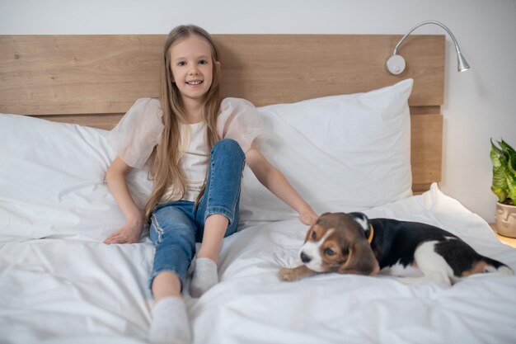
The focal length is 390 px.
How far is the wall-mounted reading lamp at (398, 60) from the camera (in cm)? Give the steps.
Edge pixels: (385, 67), (467, 62)
Real span: about 33.7 cm
Span in the image = sqrt((467 - 385)^2 + (67 - 62)^2) = 82 px
Distance from the camera = focal length * real span / span in the image = 390 * 33.7 / 82 = 160.3 cm
